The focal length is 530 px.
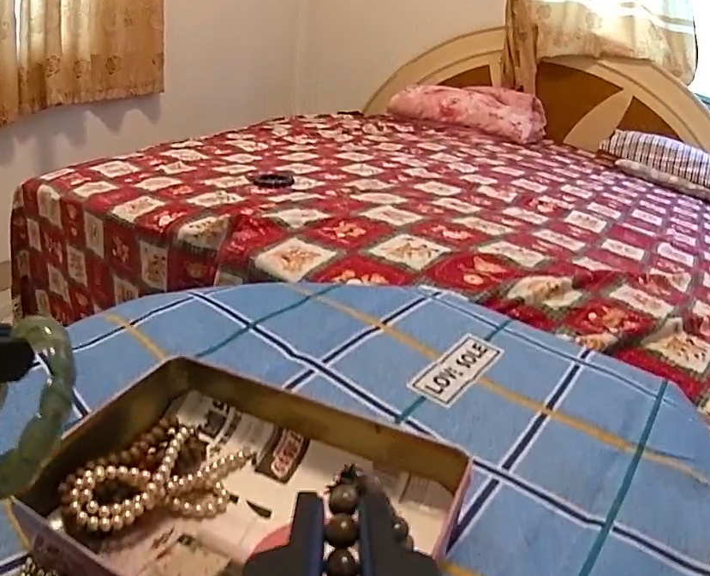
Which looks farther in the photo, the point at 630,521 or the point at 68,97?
the point at 68,97

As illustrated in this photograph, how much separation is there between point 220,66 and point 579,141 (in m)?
1.691

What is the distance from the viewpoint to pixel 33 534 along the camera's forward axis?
19.4cm

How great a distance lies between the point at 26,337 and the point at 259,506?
15.6 centimetres

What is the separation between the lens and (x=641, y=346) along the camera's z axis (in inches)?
18.52

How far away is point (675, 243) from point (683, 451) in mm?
757

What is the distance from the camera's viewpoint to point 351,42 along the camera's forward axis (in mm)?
2576

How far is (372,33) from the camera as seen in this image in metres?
2.496

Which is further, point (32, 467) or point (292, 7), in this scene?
point (292, 7)

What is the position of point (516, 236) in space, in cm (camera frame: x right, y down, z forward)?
(23.4, -8.0, 74.3)

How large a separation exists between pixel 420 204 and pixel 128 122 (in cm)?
174.2

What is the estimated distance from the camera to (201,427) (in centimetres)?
31.5

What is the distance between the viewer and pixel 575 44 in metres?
1.923

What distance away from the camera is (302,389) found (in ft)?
1.179

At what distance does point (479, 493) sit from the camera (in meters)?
0.285

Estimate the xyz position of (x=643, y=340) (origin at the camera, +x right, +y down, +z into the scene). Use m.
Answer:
(0.292, 0.042, 0.473)

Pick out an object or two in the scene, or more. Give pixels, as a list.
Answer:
- pearl necklace [133, 486]
- brown bead bracelet [343, 546]

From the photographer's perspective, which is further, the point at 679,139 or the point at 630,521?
the point at 679,139
